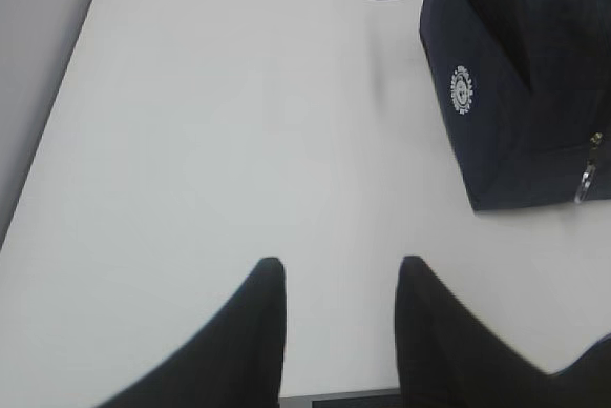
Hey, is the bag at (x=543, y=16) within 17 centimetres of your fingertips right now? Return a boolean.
false
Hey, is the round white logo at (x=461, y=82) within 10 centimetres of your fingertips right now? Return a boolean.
false
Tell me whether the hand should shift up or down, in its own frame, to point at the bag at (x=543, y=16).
up
